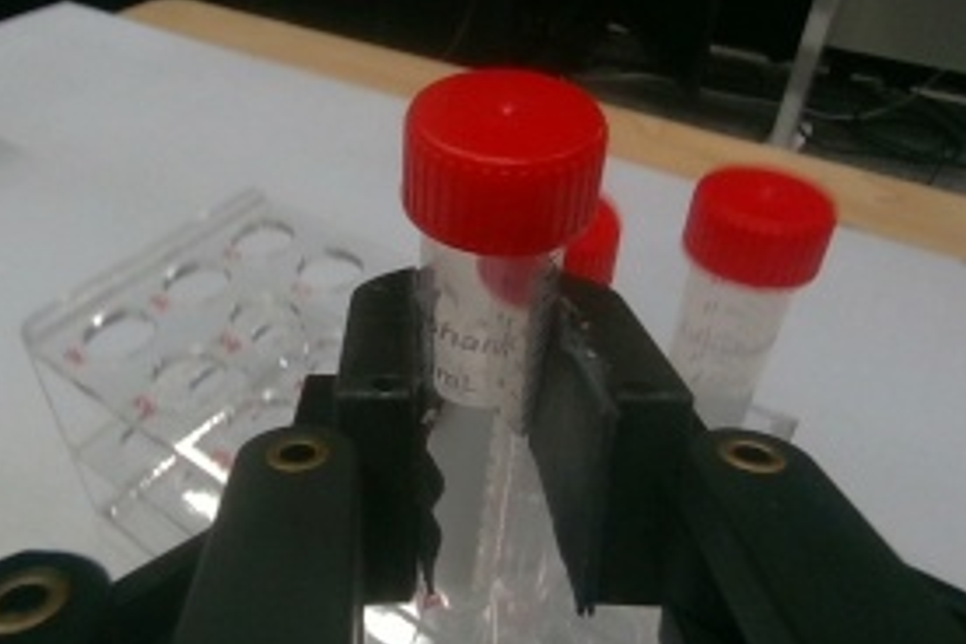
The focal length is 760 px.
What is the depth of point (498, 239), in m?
0.064
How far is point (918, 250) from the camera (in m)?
0.317
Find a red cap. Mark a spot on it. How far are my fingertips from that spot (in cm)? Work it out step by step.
Where the fingertips would meet: pixel (465, 341), depth ≈ 11.2 cm
Red cap: pixel (505, 127), depth ≈ 6.3 cm
Forward = object depth − fingertip depth = 6.3 − 11.2 = -4.9 cm
Right of the fingertips ≈ -0.1 cm
Down from the fingertips ≈ -2.0 cm
Total distance = √(forward² + right² + down²) = √((-4.9)² + (-0.1)² + (-2.0)²) = 5.3 cm
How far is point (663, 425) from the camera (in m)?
0.071
